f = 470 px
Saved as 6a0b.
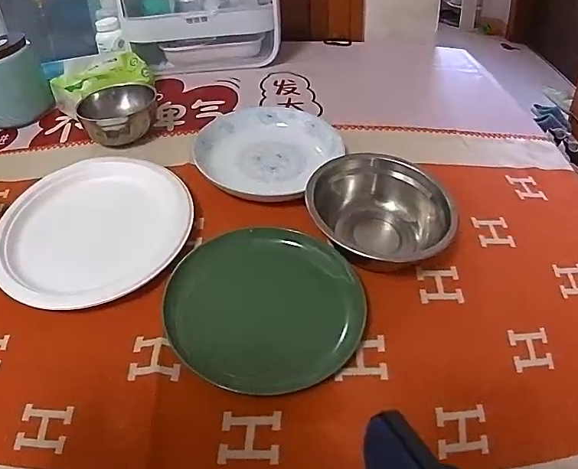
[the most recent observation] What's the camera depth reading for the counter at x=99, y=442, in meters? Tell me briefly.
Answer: About 0.315 metres.
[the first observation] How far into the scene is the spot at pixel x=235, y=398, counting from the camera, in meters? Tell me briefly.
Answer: The camera is 0.353 metres from the spot at pixel x=235, y=398.
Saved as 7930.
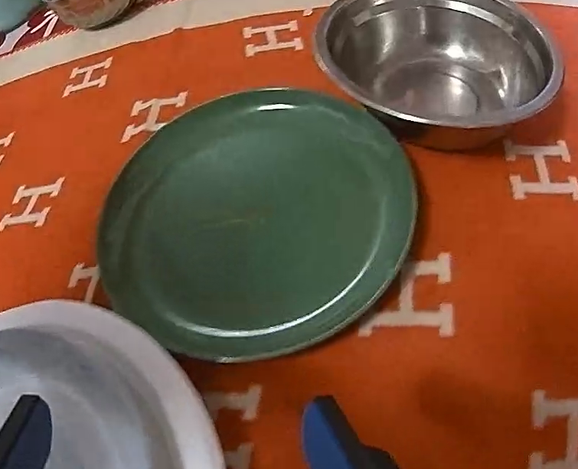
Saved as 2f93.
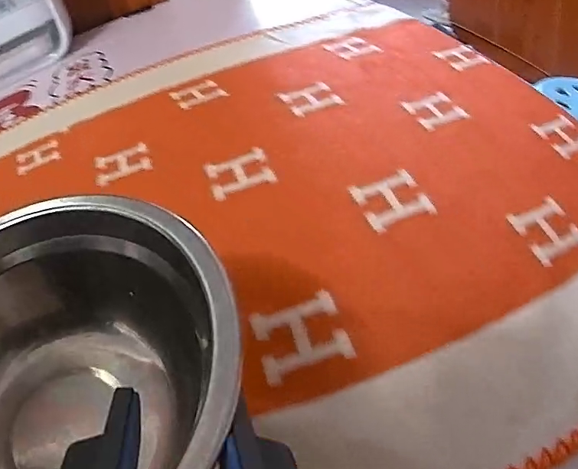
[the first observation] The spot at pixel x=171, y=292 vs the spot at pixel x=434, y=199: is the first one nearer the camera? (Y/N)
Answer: Y
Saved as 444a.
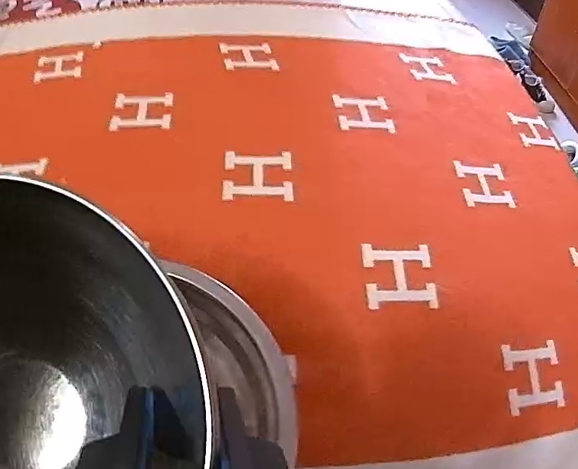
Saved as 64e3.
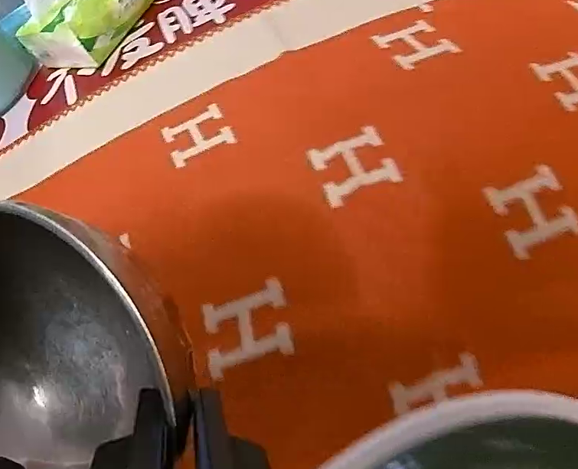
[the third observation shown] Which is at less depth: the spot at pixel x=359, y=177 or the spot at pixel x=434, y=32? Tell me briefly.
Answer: Pretty sure it's the spot at pixel x=359, y=177.
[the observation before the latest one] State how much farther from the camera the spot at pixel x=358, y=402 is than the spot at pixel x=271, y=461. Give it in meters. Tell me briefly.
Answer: Roughly 0.142 metres farther from the camera.
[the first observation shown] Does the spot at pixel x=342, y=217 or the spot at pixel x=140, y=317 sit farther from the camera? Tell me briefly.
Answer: It's the spot at pixel x=342, y=217.
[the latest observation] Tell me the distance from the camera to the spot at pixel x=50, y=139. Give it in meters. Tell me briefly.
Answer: 0.377 metres.
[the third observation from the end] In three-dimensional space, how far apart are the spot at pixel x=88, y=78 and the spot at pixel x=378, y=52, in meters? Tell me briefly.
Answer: I'd say 0.363 metres.
